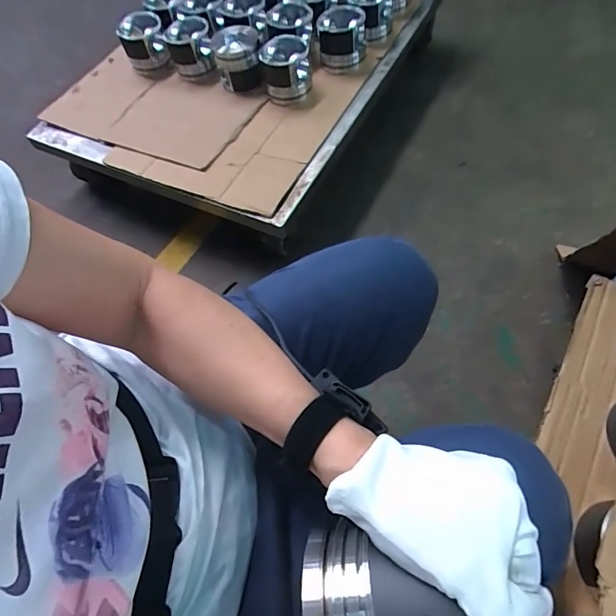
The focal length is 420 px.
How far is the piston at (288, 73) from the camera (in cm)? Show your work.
Edges: (285, 34), (285, 104)
Physical size ~ 16.0 cm
Size in pixels = 104 - 34 = 70 px
Depth = focal length * physical size / size in pixels = 420 * 16.0 / 70 = 96.0 cm
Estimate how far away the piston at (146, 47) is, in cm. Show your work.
Edges: (130, 12), (158, 70)
Physical size ~ 16.2 cm
Size in pixels = sqrt((158 - 130)**2 + (70 - 12)**2) = 64 px
Depth = focal length * physical size / size in pixels = 420 * 16.2 / 64 = 106.3 cm
